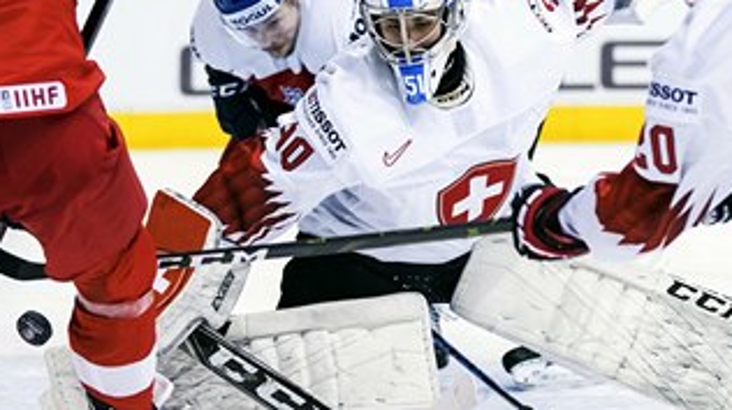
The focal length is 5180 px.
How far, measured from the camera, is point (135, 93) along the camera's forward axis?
14596mm

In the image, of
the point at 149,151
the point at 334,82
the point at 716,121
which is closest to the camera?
the point at 716,121

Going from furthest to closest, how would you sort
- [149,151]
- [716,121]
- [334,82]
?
[149,151], [334,82], [716,121]

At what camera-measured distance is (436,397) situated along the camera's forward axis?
802cm

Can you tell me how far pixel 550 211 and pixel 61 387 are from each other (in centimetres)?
148

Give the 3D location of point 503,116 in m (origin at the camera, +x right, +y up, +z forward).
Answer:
(0.22, 0.14, 8.11)

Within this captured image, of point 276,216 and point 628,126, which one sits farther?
point 628,126

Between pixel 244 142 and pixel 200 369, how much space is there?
450 millimetres

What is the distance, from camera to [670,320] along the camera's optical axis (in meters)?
8.54

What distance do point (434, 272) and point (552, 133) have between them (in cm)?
643

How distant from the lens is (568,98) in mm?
15117

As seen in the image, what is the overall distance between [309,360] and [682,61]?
1.93m

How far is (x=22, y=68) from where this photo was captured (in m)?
6.59

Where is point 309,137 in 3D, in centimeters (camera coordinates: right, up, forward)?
(-8, 10, 771)

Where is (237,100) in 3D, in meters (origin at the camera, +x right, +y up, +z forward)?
(-0.23, 0.19, 9.37)

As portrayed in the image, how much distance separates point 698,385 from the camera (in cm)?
840

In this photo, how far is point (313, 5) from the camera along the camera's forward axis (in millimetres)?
8605

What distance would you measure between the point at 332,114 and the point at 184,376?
0.72m

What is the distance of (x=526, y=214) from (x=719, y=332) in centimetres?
153

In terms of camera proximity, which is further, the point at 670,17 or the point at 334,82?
the point at 670,17

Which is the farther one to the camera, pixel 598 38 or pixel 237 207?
pixel 598 38

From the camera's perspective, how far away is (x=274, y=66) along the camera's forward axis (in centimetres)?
901

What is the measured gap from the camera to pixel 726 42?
633 centimetres
